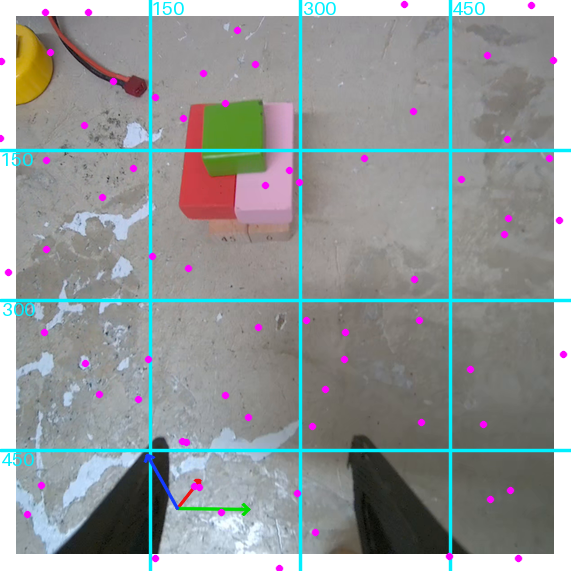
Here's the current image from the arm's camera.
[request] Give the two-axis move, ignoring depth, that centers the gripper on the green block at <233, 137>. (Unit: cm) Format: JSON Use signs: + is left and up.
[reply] {"left_cm": 1.0, "up_cm": 8.0}
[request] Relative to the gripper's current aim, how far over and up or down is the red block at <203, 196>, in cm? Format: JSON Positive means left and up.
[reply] {"left_cm": 2.6, "up_cm": 5.4}
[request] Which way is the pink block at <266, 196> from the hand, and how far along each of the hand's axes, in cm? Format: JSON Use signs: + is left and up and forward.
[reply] {"left_cm": -0.6, "up_cm": 5.5, "forward_cm": 9.3}
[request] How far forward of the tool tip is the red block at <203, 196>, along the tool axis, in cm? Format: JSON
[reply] {"answer_cm": 9.8}
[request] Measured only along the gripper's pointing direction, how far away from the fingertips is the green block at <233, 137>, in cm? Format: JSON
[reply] {"answer_cm": 9.7}
